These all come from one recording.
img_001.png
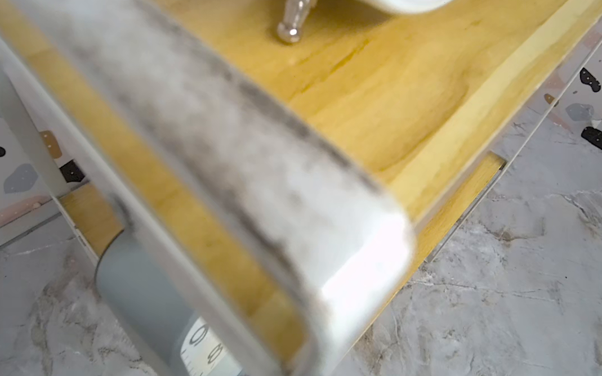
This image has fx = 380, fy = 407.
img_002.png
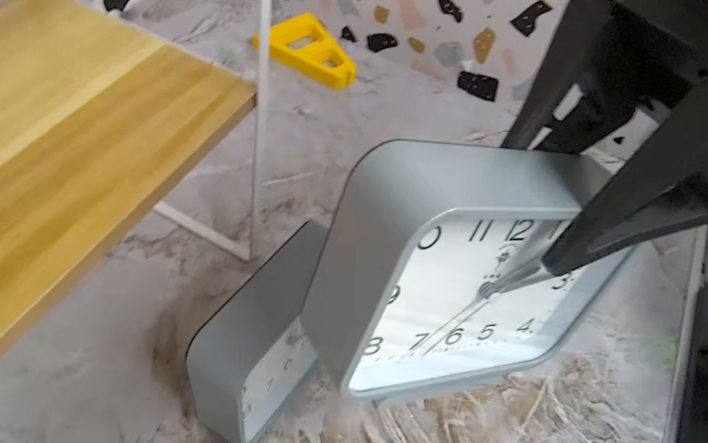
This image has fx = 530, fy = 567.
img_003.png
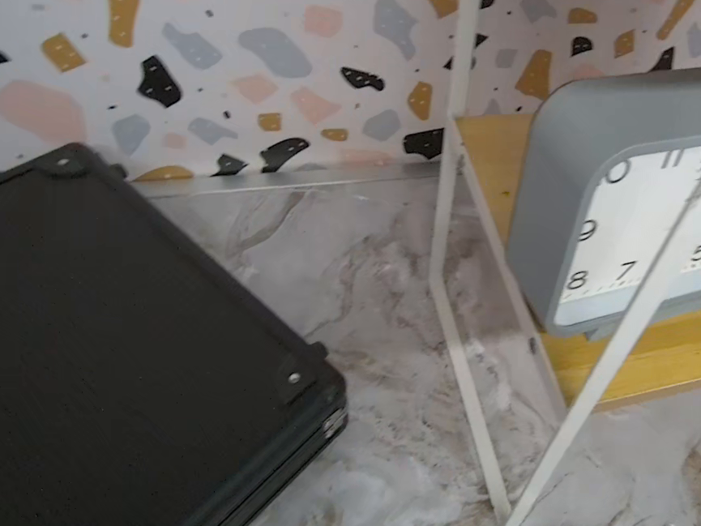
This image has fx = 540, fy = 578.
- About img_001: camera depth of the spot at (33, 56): 7 centimetres.
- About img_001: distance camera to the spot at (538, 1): 11 centimetres.
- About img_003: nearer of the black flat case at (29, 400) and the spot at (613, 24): The black flat case at (29, 400).
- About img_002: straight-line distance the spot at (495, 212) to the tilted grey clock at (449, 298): 5 centimetres.
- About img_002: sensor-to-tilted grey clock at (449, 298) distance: 24 centimetres.
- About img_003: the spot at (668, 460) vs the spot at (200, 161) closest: The spot at (668, 460).
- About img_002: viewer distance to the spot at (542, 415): 44 centimetres.
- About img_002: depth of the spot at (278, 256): 36 centimetres.
